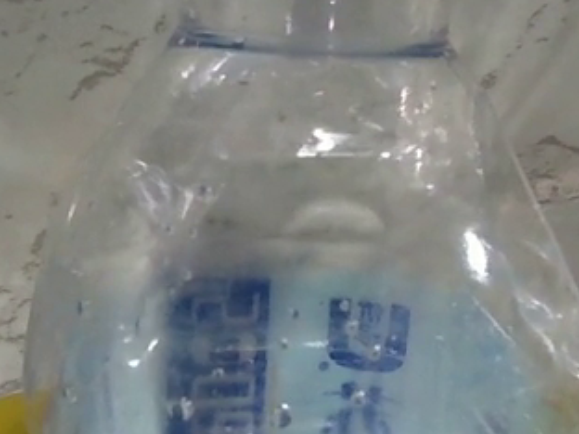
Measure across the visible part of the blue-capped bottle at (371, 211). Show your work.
Physical span: about 7.4 cm
Endpoints: (64, 211), (539, 211)
Span in pixels = 539 - 64 = 475 px
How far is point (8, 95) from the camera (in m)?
0.102
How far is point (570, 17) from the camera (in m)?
0.109
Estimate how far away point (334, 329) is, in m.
0.072
